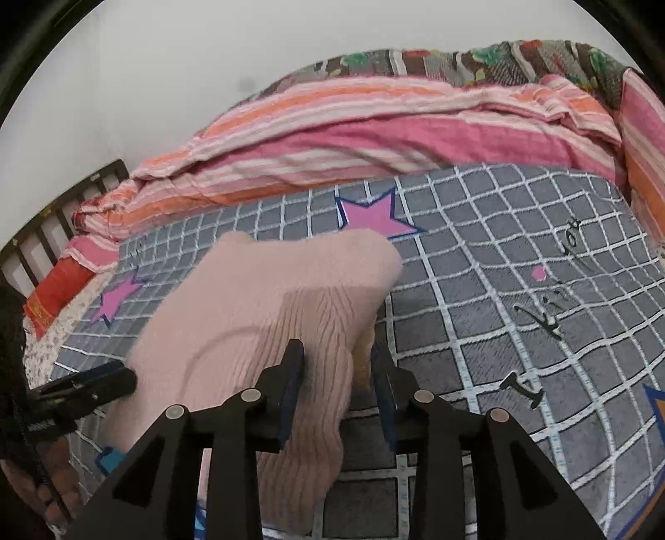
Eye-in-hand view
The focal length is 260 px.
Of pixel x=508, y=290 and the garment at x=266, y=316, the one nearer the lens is the garment at x=266, y=316.
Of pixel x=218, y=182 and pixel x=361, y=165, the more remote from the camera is pixel x=218, y=182.
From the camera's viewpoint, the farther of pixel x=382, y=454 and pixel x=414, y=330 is pixel x=414, y=330.
